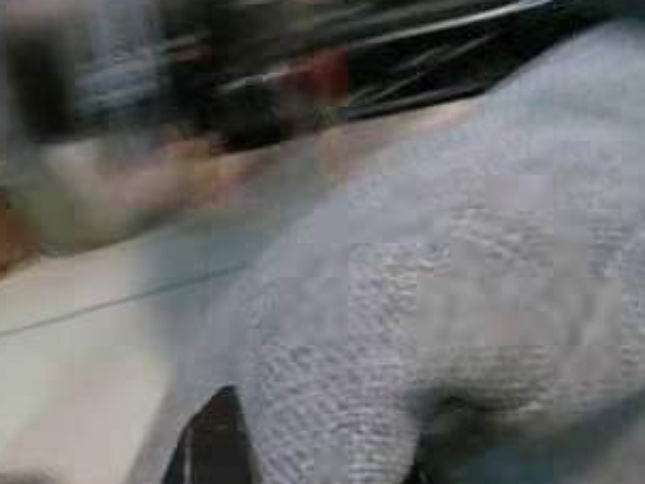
Q1. Estimate depth: pixel <20, 86>. Measure in centimetres.
A1. 18.1

Q2. the depth at pixel <11, 35> (centimetres)?
A2. 17.6

Q3. Using depth, how far is pixel <614, 199> from pixel <402, 288> (centimetres)?
A3. 2.9

Q4. Range to pixel <601, 327> (centimetres)?
A4. 8.5

Q5. distance from camera to pixel <402, 288> (centimetres)?
A5. 8.1

Q6. What's the depth to pixel <543, 295> (centimetres)?
A6. 8.3

Q7. Camera-to-pixel <614, 199> range (centimetres)?
A7. 9.5

Q8. Give me the range from the camera to pixel <18, 128>. Measure in centimetres.
A8. 18.6

